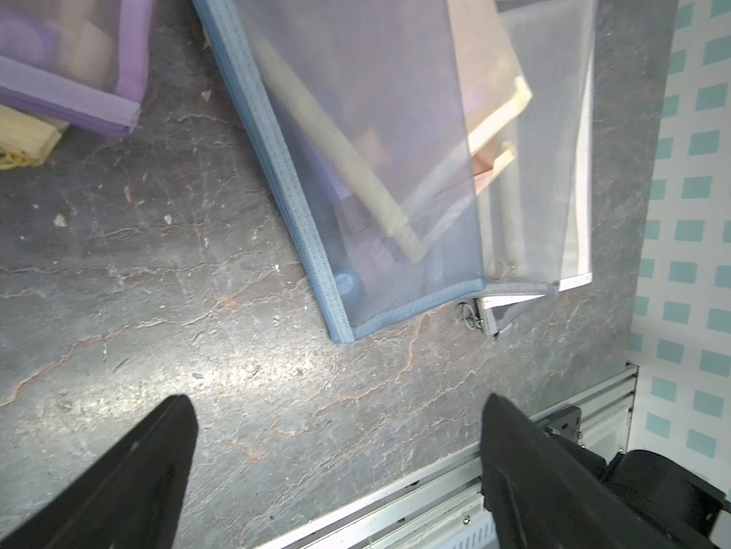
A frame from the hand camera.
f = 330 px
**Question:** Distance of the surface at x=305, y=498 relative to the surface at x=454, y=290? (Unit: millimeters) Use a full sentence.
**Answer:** Going straight from the surface at x=454, y=290 to the surface at x=305, y=498 covers 184 mm.

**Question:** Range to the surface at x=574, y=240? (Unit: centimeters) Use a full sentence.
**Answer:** From where the picture was taken, the surface at x=574, y=240 is about 31.9 cm away.

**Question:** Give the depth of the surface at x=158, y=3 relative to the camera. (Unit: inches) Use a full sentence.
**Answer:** The surface at x=158, y=3 lies at roughly 6.3 in from the camera.

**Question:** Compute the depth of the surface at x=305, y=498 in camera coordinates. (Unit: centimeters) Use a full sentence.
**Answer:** The camera is separated from the surface at x=305, y=498 by 25.0 cm.

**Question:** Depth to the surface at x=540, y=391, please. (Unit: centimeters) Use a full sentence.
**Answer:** The range from the camera to the surface at x=540, y=391 is 43.9 cm.

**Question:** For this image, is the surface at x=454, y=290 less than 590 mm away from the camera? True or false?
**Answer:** True.

